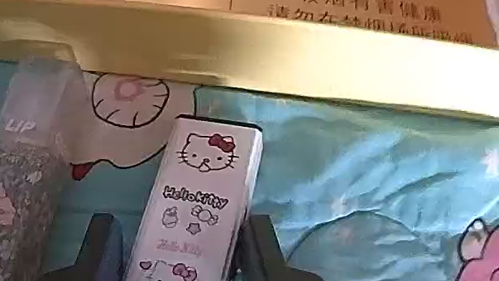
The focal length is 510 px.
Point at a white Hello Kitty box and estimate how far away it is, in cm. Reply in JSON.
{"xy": [187, 268], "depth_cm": 11.7}
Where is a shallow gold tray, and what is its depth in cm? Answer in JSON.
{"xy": [112, 48], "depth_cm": 15.3}
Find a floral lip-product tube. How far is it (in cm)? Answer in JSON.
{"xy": [5, 218], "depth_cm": 11.8}
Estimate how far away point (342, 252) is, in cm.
12.7
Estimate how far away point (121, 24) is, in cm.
14.4
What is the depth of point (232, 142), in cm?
13.7
